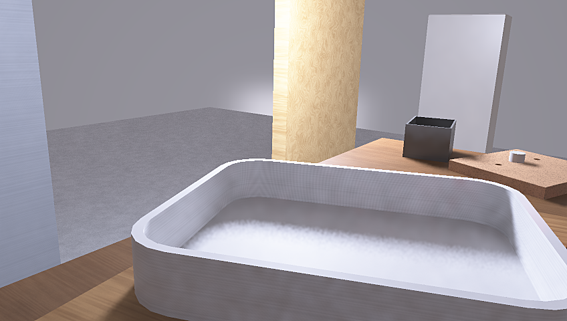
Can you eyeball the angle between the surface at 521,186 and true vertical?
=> 0°
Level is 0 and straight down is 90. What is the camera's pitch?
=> 15°
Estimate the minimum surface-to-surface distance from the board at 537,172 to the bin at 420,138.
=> 1 in
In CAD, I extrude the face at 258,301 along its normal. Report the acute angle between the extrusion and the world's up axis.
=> 90°
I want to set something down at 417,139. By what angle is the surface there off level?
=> 90°
